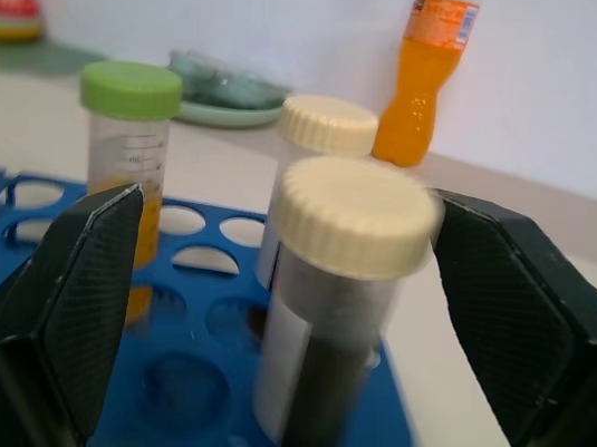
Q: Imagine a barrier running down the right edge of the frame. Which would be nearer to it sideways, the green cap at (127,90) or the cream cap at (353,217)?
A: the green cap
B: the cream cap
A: B
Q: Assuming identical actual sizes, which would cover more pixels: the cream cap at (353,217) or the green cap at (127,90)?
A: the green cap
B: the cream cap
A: B
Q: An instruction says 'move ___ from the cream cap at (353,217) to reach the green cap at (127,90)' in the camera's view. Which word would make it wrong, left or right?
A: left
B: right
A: B
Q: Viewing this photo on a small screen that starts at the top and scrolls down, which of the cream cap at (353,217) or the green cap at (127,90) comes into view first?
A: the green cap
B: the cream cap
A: A
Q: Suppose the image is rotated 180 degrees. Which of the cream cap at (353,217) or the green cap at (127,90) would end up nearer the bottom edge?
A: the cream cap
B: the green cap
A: B
